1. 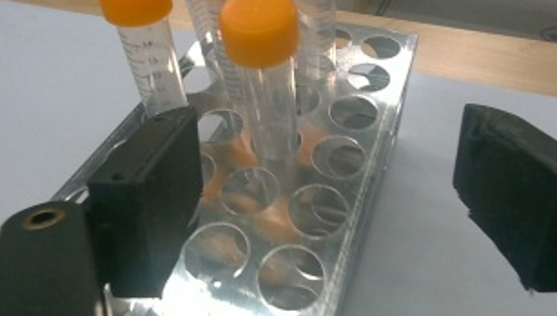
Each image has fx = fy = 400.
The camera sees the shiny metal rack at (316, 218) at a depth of 0.125 meters.
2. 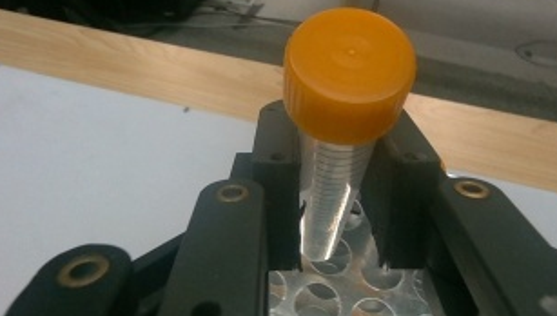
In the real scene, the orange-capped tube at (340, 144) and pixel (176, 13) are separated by 1.630 meters, point to point.
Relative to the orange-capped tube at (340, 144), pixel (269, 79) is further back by 0.325 meters.
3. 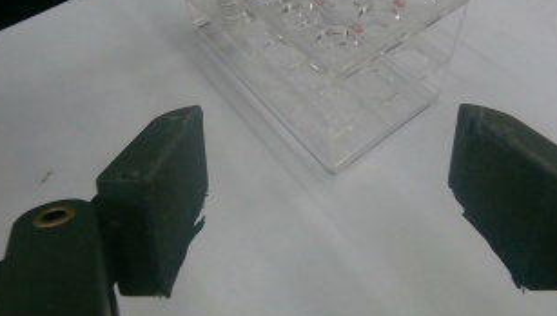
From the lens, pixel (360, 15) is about 0.165 meters away.
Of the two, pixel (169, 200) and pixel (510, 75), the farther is pixel (510, 75).
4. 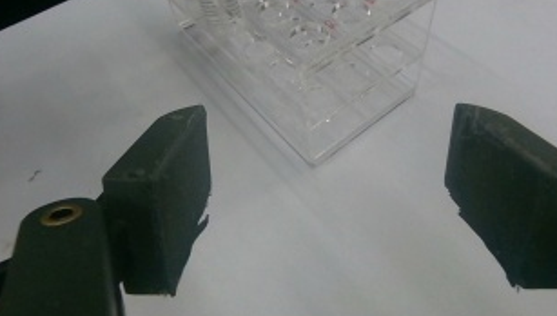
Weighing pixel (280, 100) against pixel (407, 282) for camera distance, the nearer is pixel (407, 282).
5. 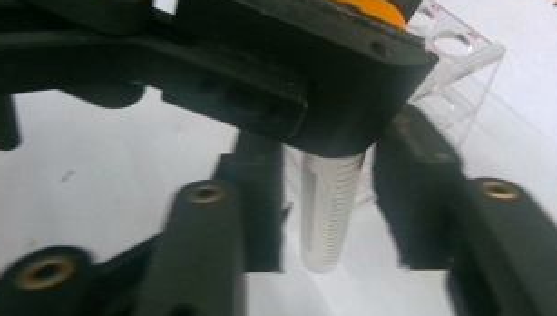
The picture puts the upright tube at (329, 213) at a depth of 0.109 meters.
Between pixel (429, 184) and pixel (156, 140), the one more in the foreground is pixel (429, 184).
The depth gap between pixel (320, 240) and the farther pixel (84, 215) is 0.088 meters.
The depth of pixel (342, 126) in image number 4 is 0.220 meters.
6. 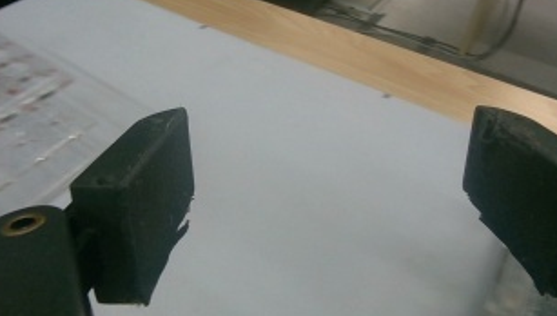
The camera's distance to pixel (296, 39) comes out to 0.418 meters.
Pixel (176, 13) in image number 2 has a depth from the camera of 1.546 meters.
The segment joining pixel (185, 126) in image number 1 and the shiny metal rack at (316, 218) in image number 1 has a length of 0.055 meters.
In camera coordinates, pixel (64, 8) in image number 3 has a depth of 0.308 meters.
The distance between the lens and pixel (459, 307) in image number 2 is 0.068 meters.
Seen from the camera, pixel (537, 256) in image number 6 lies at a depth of 0.075 meters.
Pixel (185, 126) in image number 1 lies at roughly 0.091 meters from the camera.
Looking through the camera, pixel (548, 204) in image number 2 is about 0.279 meters away.
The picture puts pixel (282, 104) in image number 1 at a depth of 0.122 meters.
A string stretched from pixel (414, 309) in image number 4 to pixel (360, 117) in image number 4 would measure 0.104 meters.
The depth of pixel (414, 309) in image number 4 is 0.168 meters.
